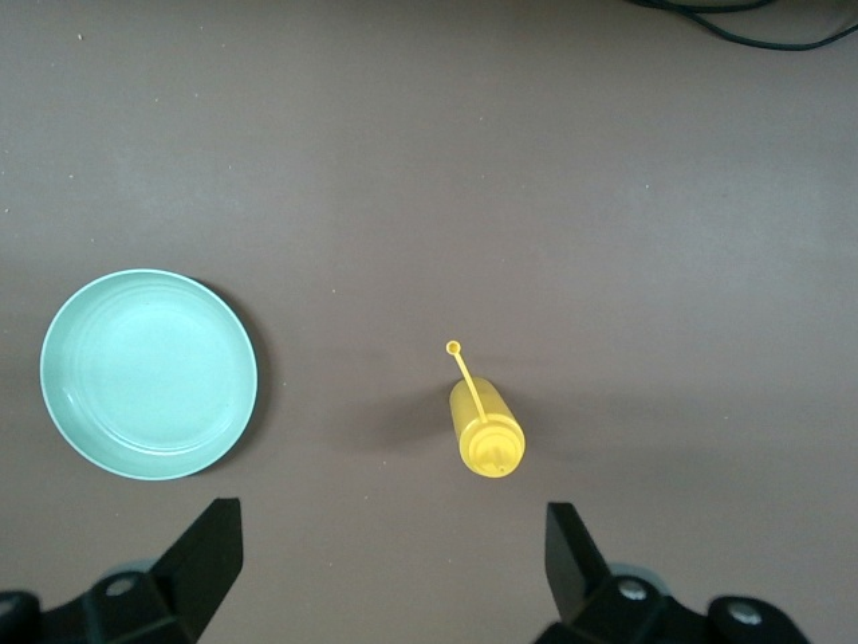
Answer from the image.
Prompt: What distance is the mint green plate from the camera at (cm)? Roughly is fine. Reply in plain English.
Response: The mint green plate sits about 50 centimetres away.

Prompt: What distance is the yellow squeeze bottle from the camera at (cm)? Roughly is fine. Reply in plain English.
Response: The yellow squeeze bottle sits about 37 centimetres away.

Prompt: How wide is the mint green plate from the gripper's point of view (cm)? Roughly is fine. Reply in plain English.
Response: 20 centimetres wide.

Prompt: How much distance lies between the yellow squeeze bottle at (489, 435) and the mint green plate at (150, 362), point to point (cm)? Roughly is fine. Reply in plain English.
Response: Close to 34 centimetres.

